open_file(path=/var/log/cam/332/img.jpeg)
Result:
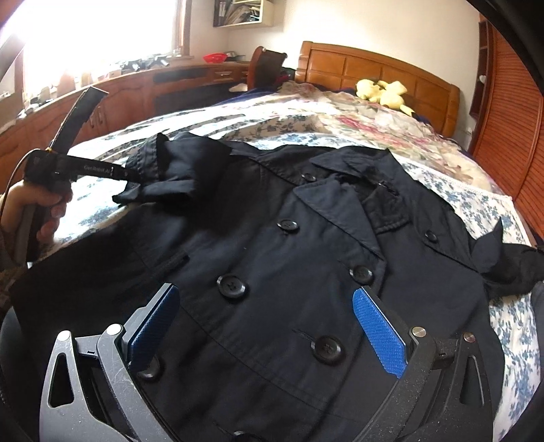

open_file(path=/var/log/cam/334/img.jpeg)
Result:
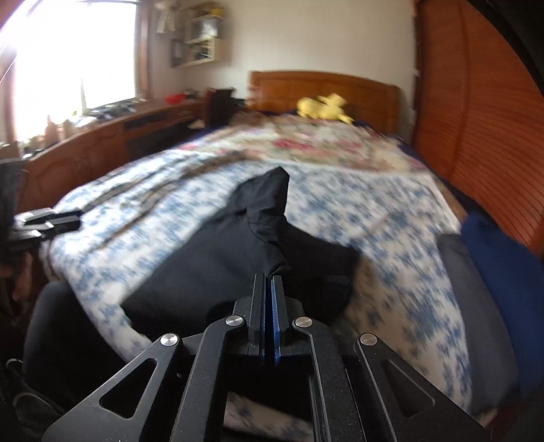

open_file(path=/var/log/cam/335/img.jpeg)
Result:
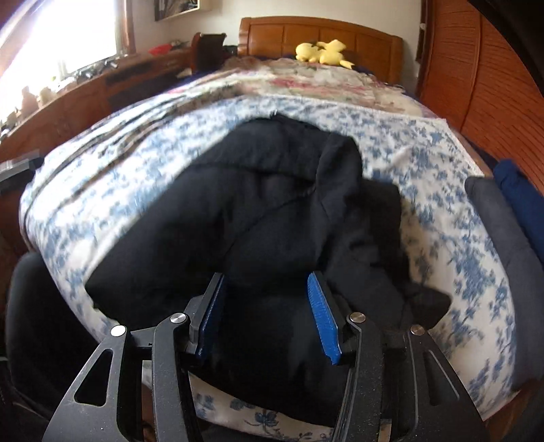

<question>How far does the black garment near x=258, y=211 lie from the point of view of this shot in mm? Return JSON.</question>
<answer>{"result_mm": 143}</answer>
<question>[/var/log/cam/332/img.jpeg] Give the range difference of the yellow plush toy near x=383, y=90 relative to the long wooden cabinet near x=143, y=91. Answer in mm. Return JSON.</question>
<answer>{"result_mm": 287}</answer>
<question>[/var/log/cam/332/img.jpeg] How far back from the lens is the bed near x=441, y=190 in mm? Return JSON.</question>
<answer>{"result_mm": 397}</answer>
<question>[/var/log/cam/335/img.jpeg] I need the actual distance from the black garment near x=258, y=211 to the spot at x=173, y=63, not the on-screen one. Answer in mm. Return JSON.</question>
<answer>{"result_mm": 2008}</answer>
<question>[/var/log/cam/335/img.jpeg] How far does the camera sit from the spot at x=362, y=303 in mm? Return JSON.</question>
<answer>{"result_mm": 102}</answer>
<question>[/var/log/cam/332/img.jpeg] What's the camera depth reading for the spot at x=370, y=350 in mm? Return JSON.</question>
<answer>{"result_mm": 130}</answer>
